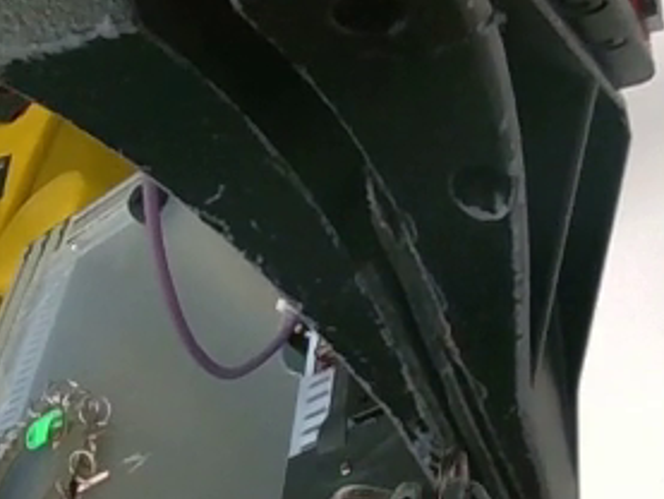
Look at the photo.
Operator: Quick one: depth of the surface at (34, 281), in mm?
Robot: 1049 mm or so.
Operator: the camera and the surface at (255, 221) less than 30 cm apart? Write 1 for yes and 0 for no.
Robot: 1
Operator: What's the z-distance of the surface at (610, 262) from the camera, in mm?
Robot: 505 mm, roughly.
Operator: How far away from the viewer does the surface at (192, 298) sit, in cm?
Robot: That's 79.2 cm.
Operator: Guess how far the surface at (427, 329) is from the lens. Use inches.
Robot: Maybe 5.8 in.
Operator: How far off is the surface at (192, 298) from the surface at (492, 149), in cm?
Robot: Estimated: 68.2 cm.
